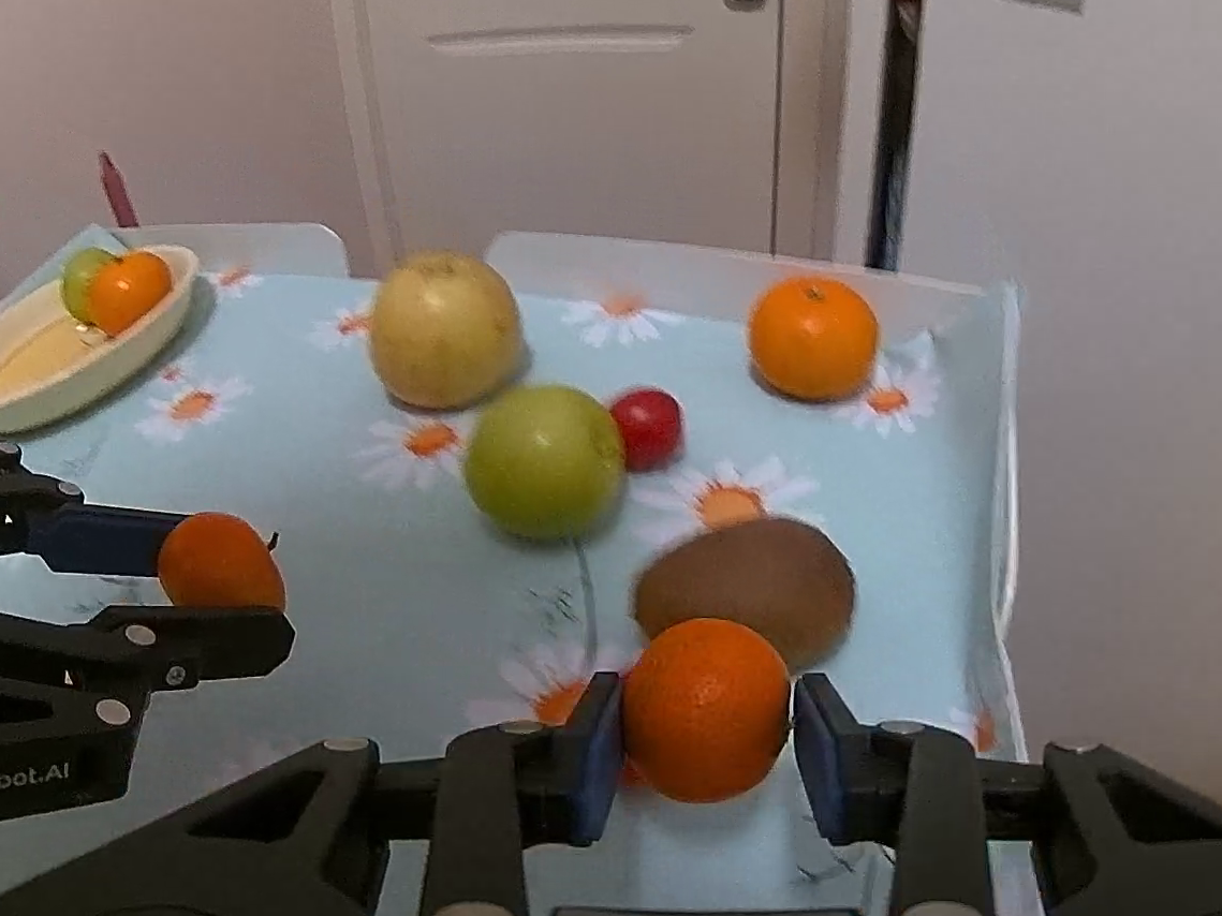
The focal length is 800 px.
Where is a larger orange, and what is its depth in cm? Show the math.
Location: (707, 692)
Opposite edges: (705, 619), (705, 801)
Apparent size = 801 - 619 = 182 px
True size ≈ 3.2 cm
Depth = focal length * true size / apparent size = 800 * 3.2 / 182 = 14.1 cm
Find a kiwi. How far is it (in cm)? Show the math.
Location: (774, 575)
Opposite edges: (652, 563), (853, 608)
Apparent size = sqrt((853 - 652)^2 + (608 - 563)^2) = 206 px
True size ≈ 6.1 cm
Depth = focal length * true size / apparent size = 800 * 6.1 / 206 = 23.7 cm
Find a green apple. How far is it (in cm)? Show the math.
Location: (546, 459)
Opposite edges: (465, 462), (623, 462)
Apparent size = 623 - 465 = 158 px
True size ≈ 5.6 cm
Depth = focal length * true size / apparent size = 800 * 5.6 / 158 = 28.4 cm
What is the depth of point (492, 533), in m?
0.291
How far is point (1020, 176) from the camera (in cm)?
38.2
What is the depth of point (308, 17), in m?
1.129
